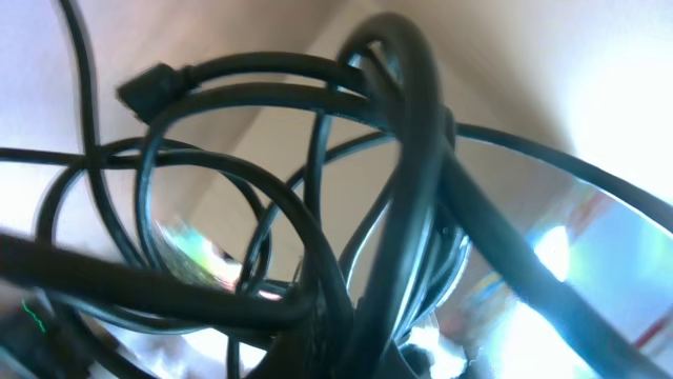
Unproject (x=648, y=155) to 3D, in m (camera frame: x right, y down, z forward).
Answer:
(0.598, -0.068, 0.649)

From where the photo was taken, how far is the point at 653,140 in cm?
59.3

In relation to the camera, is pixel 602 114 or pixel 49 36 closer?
pixel 49 36

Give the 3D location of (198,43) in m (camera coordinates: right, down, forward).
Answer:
(-0.171, -0.181, 0.417)

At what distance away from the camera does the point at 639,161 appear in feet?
2.265

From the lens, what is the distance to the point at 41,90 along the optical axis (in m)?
0.263

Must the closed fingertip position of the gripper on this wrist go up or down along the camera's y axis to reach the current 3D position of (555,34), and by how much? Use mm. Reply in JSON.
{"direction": "up", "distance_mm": 261}

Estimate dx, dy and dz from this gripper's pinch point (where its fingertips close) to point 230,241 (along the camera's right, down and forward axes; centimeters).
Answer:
(-30.6, 11.3, 88.7)

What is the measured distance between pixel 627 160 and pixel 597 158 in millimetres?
86

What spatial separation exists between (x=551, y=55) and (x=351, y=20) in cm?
47.4

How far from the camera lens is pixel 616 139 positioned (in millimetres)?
665

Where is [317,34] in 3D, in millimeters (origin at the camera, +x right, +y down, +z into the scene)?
(-51, -394, 856)

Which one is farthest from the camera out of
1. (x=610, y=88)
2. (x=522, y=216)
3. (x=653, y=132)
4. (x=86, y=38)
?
(x=522, y=216)

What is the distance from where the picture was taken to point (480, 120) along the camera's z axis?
0.894m

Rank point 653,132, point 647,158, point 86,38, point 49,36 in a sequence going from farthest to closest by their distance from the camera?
1. point 647,158
2. point 653,132
3. point 86,38
4. point 49,36

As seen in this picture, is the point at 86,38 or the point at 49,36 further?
the point at 86,38

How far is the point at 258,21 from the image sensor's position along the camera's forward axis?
1.708 feet

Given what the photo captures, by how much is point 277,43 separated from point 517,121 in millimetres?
640

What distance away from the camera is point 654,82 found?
1.515 feet

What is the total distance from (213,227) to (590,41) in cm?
92.8

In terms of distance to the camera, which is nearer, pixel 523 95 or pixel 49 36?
pixel 49 36

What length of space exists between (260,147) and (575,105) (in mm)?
720

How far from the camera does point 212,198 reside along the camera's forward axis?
37.96 inches

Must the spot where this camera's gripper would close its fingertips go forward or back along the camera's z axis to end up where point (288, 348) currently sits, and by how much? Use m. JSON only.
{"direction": "back", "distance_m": 0.033}

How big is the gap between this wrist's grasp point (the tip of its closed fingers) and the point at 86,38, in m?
0.301

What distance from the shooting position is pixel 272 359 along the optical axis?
5.9 centimetres

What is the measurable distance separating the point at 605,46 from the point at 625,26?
1.71 inches
